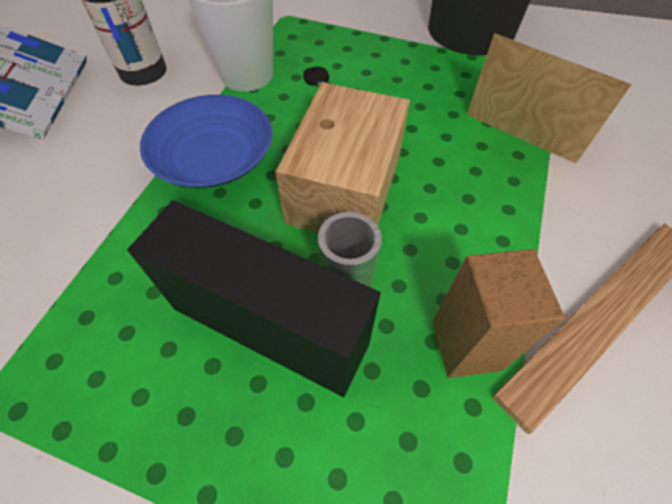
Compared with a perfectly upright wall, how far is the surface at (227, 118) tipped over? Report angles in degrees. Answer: 52
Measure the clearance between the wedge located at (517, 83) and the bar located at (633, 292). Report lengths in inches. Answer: 2.9
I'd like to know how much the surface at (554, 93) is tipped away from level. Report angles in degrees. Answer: 90
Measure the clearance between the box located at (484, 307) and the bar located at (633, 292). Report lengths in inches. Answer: 0.2
